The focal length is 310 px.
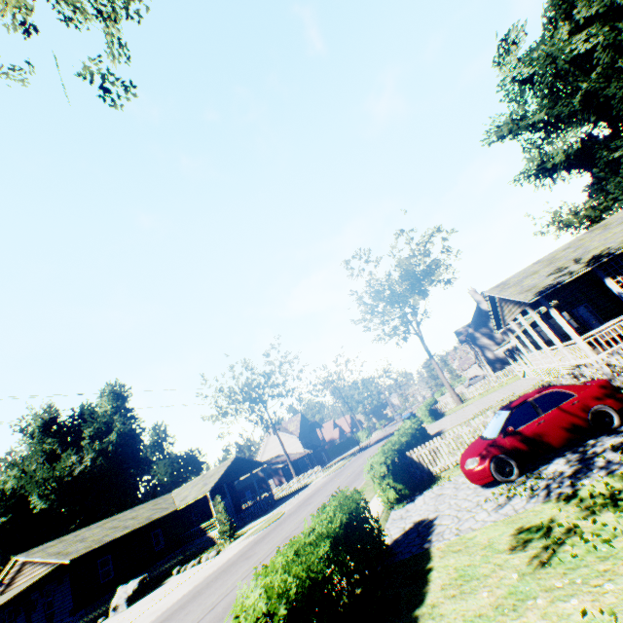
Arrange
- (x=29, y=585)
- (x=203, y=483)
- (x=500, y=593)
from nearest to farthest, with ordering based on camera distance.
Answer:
1. (x=500, y=593)
2. (x=29, y=585)
3. (x=203, y=483)

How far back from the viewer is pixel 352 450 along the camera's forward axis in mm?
60094

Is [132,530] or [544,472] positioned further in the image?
[132,530]

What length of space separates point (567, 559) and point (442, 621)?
2203 millimetres

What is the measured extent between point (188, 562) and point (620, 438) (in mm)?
32375

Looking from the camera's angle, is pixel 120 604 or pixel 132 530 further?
pixel 132 530

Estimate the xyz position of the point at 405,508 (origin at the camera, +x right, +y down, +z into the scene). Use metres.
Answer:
(3.38, 7.09, 11.20)

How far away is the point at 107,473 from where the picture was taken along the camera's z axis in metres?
44.8

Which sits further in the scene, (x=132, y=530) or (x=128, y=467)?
(x=128, y=467)

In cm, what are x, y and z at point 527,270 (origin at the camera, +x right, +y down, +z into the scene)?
(1311, -252, 1894)

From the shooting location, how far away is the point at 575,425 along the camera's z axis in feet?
28.5

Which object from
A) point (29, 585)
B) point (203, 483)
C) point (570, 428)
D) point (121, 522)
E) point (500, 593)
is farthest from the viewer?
point (203, 483)

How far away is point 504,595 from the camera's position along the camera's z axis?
191 inches

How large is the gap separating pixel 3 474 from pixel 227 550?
4055cm

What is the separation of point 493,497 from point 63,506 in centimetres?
5309

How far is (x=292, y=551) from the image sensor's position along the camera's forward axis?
5840mm

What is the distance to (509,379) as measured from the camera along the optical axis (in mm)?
36219

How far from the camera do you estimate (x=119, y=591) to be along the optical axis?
22094 mm

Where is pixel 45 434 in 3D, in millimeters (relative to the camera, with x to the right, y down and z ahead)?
(-38461, 17789, 45000)

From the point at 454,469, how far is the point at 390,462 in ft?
8.94

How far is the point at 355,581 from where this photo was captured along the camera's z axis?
20.1 ft

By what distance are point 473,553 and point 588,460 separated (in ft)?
12.7

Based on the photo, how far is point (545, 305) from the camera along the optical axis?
47.9ft
